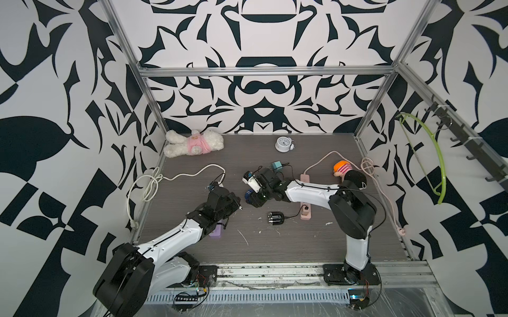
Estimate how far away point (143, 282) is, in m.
0.406
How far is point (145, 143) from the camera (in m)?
1.037
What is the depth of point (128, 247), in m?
0.451
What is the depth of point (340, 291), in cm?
72.7
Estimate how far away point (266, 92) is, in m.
1.052
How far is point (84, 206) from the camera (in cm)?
65.8
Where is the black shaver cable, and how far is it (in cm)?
(306, 207), 84.3 cm
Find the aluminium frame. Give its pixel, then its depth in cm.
(408, 280), 74.4 cm
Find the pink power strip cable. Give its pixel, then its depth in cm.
(367, 164), 113.3 cm
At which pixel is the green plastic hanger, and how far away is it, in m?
(401, 121), 0.888 m
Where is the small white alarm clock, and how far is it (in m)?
(283, 144), 1.126 m
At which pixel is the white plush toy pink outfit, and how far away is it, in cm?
(177, 145), 103.3 cm
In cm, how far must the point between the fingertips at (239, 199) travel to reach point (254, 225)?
13.4
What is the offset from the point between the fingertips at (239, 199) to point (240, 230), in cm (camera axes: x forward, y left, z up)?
-0.5, -0.4, -13.4
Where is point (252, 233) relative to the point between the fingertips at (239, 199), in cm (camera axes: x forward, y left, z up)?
-0.9, -5.6, -14.5
